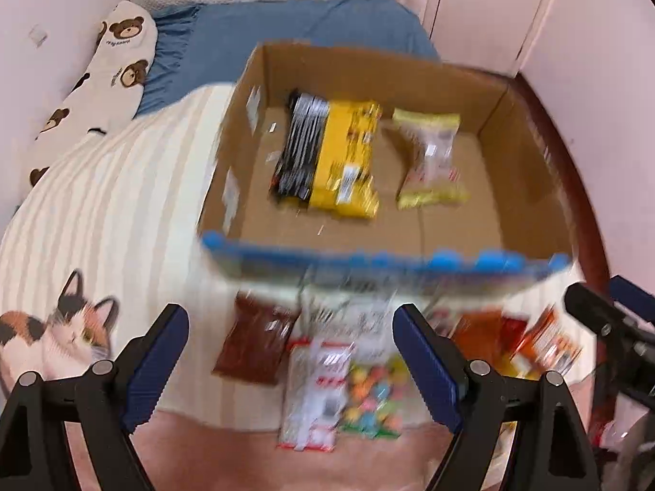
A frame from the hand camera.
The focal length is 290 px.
what depth is the bear-print pillow at
Use centimetres. Format: JSON
Answer: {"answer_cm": 91.5}
Is the brown pouch more than 2.3 centimeters wide, edge to edge? Format: JSON
Answer: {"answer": true}
Determine whether the red-and-white packet or the black-and-yellow snack pack is closer to the camera. Format: JSON
Answer: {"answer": "red-and-white packet"}
